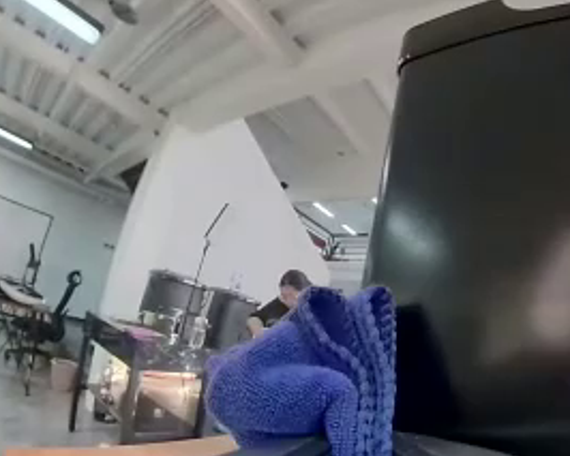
Query: What's the z-distance of the surface at x=86, y=405 from the camera in millimetres? No need to be exact.
Result: 2462
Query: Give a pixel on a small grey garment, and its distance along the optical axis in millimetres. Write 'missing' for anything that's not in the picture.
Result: missing
Query: Need depth of the cloth near x=335, y=429 from the camera. Answer in millimetres. No need to be exact. Write 'missing' for anything that's not in the picture.
Result: 84
